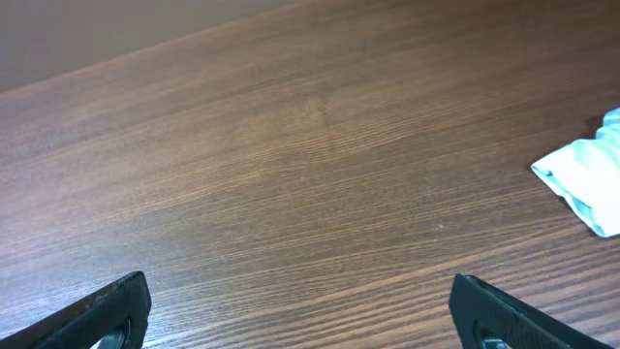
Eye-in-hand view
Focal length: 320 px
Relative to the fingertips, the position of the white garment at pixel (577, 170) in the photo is higher.
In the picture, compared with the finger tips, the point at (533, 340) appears lower.
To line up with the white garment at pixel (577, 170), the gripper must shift right.
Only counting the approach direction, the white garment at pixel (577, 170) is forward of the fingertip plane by 13.0 centimeters.
